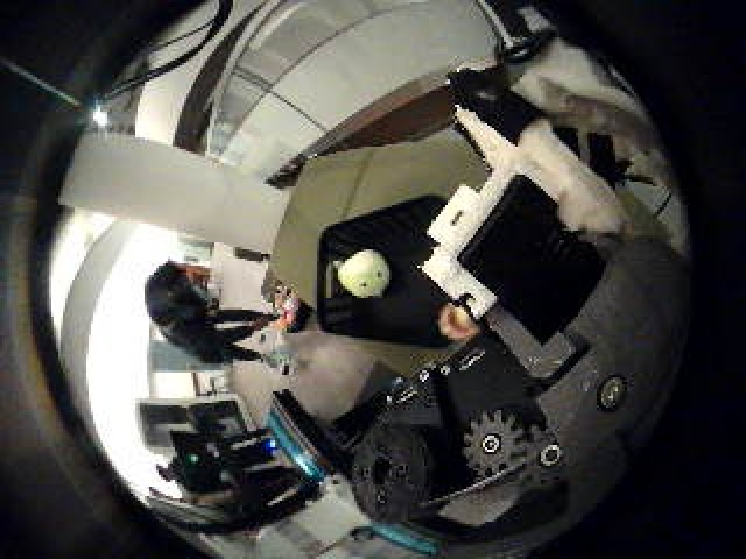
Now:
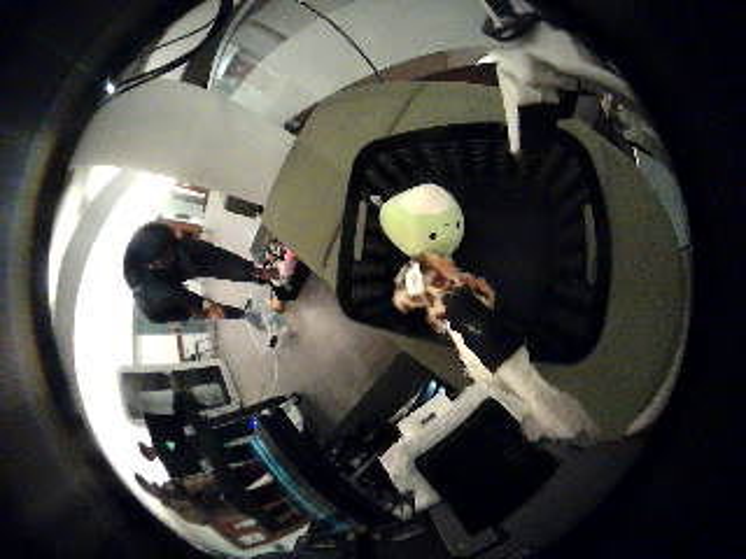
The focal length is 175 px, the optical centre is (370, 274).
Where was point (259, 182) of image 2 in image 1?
[263, 236]
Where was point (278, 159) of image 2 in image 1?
[277, 215]
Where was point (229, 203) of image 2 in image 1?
[238, 250]
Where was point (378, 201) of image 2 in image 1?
[338, 263]
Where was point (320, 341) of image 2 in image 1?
[326, 365]
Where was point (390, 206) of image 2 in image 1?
[342, 267]
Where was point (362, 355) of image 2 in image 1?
[361, 373]
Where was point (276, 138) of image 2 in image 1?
[272, 198]
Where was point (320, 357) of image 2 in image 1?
[327, 379]
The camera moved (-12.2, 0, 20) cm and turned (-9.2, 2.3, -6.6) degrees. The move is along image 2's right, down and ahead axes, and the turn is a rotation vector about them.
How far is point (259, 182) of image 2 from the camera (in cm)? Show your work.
Same point in image 1: (263, 236)
Lens distortion: too large to triangulate
Estimated depth ≈ 92.8 cm
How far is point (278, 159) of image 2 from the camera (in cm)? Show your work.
Same point in image 1: (277, 215)
Lens distortion: too large to triangulate
Estimated depth ≈ 91.7 cm
